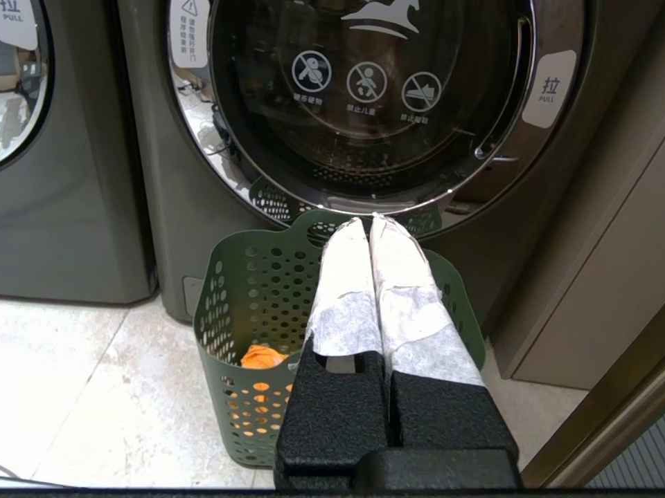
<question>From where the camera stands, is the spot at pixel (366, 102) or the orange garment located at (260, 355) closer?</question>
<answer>It looks like the spot at pixel (366, 102) is nearer.</answer>
